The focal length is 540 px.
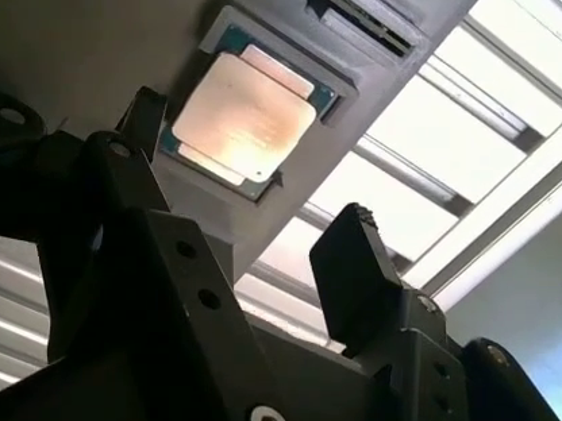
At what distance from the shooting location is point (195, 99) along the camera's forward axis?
0.605ft

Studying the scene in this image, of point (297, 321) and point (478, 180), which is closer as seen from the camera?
point (478, 180)

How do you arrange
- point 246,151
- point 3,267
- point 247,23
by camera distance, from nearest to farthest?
point 247,23
point 246,151
point 3,267

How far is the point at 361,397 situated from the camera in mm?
88

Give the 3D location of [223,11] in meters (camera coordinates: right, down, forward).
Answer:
(-0.019, -0.066, 0.173)

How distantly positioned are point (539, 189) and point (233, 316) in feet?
0.69

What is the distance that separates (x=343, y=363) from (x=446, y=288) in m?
0.19

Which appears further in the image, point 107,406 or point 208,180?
point 208,180

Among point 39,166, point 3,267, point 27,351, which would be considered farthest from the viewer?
point 27,351

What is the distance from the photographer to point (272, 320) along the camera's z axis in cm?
28.2

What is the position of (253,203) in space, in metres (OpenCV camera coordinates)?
(-0.012, -0.003, 0.217)

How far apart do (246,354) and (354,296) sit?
0.231 feet

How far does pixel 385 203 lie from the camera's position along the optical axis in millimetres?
244

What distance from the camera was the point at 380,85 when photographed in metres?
0.20

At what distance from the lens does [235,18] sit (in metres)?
0.17

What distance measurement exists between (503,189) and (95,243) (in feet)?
0.65

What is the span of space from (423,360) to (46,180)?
0.08 m

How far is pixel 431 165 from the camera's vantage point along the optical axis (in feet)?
0.77

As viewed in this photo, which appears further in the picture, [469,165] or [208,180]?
[469,165]

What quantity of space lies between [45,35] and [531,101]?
0.623 feet

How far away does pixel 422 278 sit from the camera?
0.27 meters

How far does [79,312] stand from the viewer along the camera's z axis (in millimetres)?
89

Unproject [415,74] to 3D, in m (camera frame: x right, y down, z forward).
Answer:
(0.052, -0.053, 0.211)
